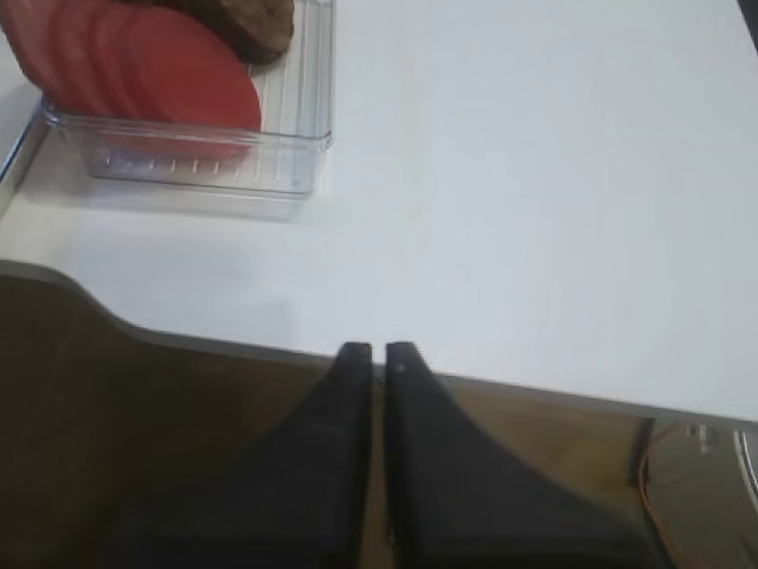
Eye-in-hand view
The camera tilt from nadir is 30 deg.
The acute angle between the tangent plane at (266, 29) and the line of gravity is 47 deg.
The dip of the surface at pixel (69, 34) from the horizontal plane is 33 deg.
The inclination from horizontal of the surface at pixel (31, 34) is 45 deg.
